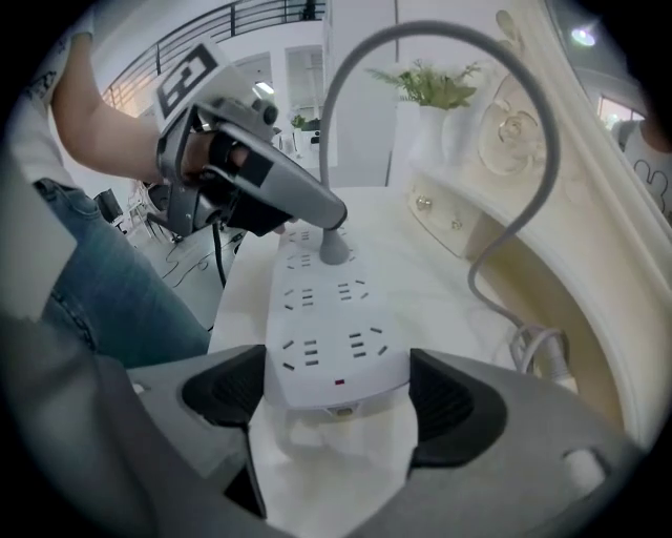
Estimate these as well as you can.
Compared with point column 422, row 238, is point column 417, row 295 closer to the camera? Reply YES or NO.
YES.

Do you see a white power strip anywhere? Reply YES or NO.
YES.

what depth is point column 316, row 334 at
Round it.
About 9 centimeters.

